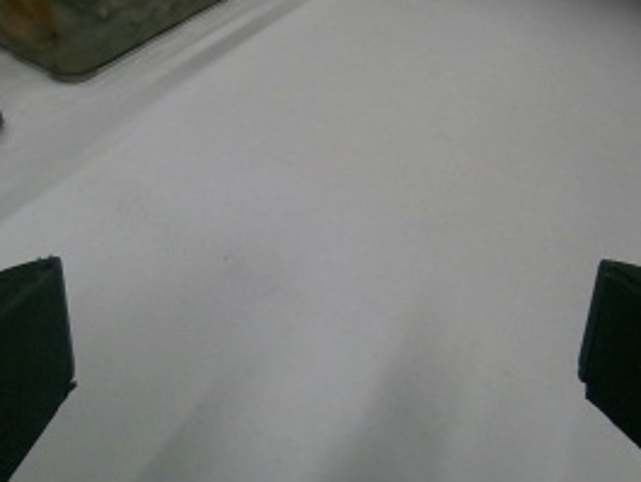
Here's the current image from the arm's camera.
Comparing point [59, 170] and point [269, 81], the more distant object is point [269, 81].
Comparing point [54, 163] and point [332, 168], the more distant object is point [332, 168].
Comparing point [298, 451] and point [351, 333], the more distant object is point [351, 333].
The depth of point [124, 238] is 0.16 m.
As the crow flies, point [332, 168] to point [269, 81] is 0.06 m.
